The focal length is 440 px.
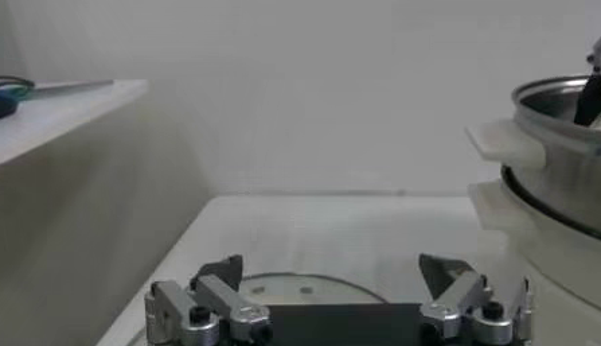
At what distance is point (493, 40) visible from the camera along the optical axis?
0.623m

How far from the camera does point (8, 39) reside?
72.0 centimetres

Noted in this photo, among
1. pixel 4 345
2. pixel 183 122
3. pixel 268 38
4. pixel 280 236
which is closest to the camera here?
pixel 280 236

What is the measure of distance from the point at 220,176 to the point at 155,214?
5.90 inches

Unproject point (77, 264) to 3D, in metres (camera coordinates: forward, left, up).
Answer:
(0.866, 0.432, -0.177)

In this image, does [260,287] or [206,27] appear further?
[206,27]

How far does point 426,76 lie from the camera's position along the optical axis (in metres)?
0.655

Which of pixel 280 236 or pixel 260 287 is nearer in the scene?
pixel 260 287

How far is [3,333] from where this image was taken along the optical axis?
0.956 meters

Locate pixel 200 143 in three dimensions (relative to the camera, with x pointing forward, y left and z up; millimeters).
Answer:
(745, 169, 50)

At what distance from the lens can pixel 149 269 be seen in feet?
2.784

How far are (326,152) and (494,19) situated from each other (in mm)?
318

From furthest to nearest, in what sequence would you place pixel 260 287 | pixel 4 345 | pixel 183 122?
pixel 4 345
pixel 183 122
pixel 260 287

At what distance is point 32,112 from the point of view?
1.513ft

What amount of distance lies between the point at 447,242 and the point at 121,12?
23.20 inches

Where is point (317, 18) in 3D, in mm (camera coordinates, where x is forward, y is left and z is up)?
(646, -24, 229)

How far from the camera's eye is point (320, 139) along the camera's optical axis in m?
0.714

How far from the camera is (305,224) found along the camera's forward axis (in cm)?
64.9

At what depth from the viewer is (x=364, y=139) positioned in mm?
704

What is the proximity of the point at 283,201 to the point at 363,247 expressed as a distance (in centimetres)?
19.0

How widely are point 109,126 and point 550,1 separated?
0.709 metres

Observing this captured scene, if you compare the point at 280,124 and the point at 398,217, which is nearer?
the point at 398,217

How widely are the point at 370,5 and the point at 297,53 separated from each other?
127 mm
